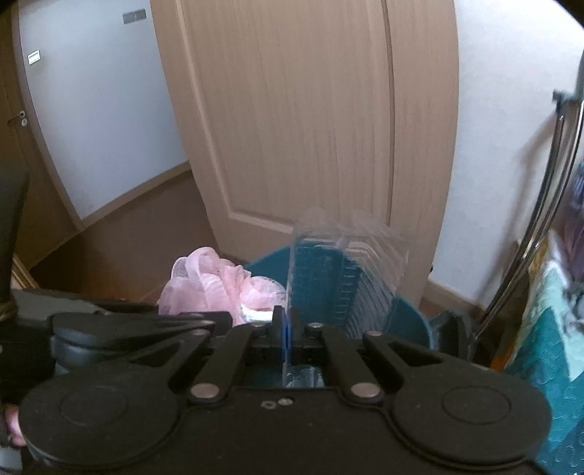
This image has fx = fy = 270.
How much distance separates the camera from point 215,40? Reply in plain English. Answer: Point 215,40 appears at a camera distance of 50.7 cm.
how far point 73,168 from point 260,125
Reply in plain English. Answer: The segment joining point 73,168 and point 260,125 has a length of 155.1 cm.
Now find how far point 197,358 is from point 468,236. Reply in plain English. Answer: Straight-line distance, point 468,236 to point 197,358: 68.2 cm.
Point 260,125 or point 197,358: which one is nearer the camera? Reply in plain English. Answer: Between point 197,358 and point 260,125, the nearer to the camera turns out to be point 197,358.
Estimate the depth separation of point 73,168 relative to point 468,236. Reply in plain English. Answer: Along the viewing axis, point 73,168 lies beyond point 468,236 by 78.0 cm.
